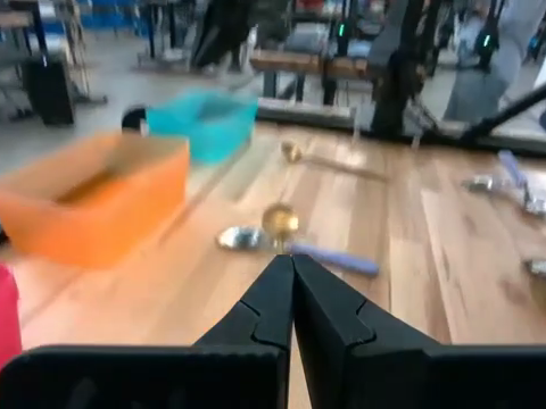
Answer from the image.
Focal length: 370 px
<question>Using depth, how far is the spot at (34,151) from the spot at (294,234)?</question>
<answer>2992 millimetres</answer>
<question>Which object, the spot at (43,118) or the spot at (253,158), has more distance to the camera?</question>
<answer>the spot at (43,118)</answer>
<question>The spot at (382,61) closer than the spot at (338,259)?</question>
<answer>no</answer>
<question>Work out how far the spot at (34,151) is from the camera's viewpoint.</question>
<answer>2725 millimetres</answer>
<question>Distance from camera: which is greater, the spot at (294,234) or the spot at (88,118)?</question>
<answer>the spot at (88,118)</answer>
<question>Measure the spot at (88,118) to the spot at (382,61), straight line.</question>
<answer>3426 millimetres</answer>
